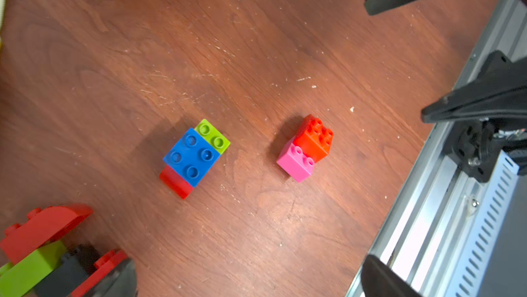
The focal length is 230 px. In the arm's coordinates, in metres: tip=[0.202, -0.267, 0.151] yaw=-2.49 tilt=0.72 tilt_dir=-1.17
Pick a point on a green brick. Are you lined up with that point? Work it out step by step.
Green brick: at (20, 277)
Going straight down, the gripper lands at: (220, 220)
Gap right in the image: about -0.142 m
Gap up in the image: about -0.028 m
Image right, in the arm's axes = (cos(yaw), sin(yaw)) = (cos(-2.49), sin(-2.49)) = (-0.795, -0.606)
Image up, in the arm's axes = (-sin(yaw), cos(yaw)) = (0.606, -0.795)
Move = gap right * image right + gap up * image up = -0.142 * (-0.795, -0.606) + (-0.028) * (0.606, -0.795) = (0.096, 0.108) m
Target = tip + move = (0.202, -0.267) + (0.096, 0.108) = (0.298, -0.159) m
Distance to move = sqrt(0.096^2 + 0.108^2) = 0.144 m
Lined up (within 0.02 m)? 0.144 >= 0.02, so no
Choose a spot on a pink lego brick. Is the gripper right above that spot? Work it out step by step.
Pink lego brick: at (298, 164)
Going straight down, the gripper lands at: (220, 220)
Gap right in the image: about 0.072 m
Gap up in the image: about 0.050 m
Image right, in the arm's axes = (cos(yaw), sin(yaw)) = (cos(-2.49), sin(-2.49)) = (-0.795, -0.606)
Image up, in the arm's axes = (-sin(yaw), cos(yaw)) = (0.606, -0.795)
Move = gap right * image right + gap up * image up = 0.072 * (-0.795, -0.606) + 0.050 * (0.606, -0.795) = (-0.027, -0.083) m
Target = tip + move = (0.202, -0.267) + (-0.027, -0.083) = (0.175, -0.350) m
Distance to move = sqrt((-0.027)^2 + (-0.083)^2) = 0.087 m
Lined up (within 0.02 m)? 0.087 >= 0.02, so no
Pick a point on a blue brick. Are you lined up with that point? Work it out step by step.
Blue brick: at (193, 156)
Going straight down, the gripper lands at: (220, 220)
Gap right in the image: about -0.028 m
Gap up in the image: about 0.051 m
Image right, in the arm's axes = (cos(yaw), sin(yaw)) = (cos(-2.49), sin(-2.49)) = (-0.795, -0.606)
Image up, in the arm's axes = (-sin(yaw), cos(yaw)) = (0.606, -0.795)
Move = gap right * image right + gap up * image up = -0.028 * (-0.795, -0.606) + 0.051 * (0.606, -0.795) = (0.053, -0.024) m
Target = tip + move = (0.202, -0.267) + (0.053, -0.024) = (0.255, -0.291) m
Distance to move = sqrt(0.053^2 + (-0.024)^2) = 0.058 m
Lined up (within 0.02 m)? 0.058 >= 0.02, so no
